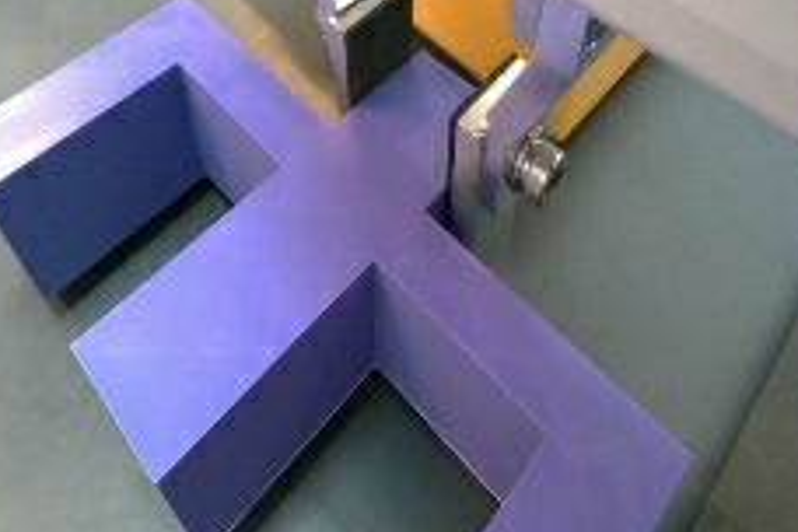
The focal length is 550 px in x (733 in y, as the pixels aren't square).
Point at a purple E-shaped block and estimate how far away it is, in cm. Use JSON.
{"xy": [334, 267], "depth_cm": 12.1}
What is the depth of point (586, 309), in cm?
15.5
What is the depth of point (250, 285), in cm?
11.9
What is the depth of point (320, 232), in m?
0.13
